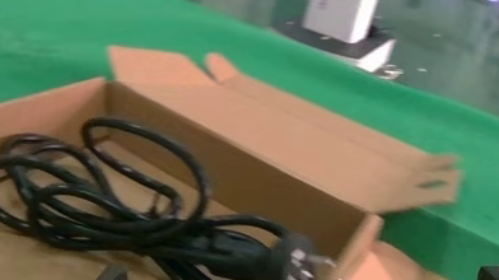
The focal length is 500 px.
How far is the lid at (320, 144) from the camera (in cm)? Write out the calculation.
Physical span ≈ 30.7 cm
Edge pixels: (109, 53), (450, 201)
Span in pixels = √((450 − 109)² + (201 − 53)²) = 372 px
Distance from the camera = focal length × physical span ÷ span in pixels = 500 × 30.7 ÷ 372 = 41.3 cm
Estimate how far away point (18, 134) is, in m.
0.347
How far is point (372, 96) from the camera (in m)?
0.626
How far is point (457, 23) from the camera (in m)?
4.344
